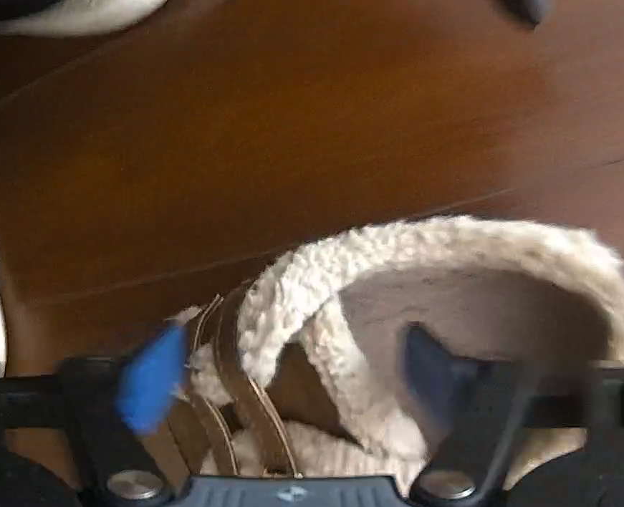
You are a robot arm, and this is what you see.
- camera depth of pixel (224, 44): 0.28 m
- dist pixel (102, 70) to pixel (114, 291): 0.14 m
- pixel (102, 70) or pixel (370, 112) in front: pixel (370, 112)
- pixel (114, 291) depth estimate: 0.30 m
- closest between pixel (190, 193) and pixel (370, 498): pixel (370, 498)
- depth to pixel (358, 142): 0.25 m
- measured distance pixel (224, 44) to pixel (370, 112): 0.09 m
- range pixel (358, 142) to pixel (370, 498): 0.21 m
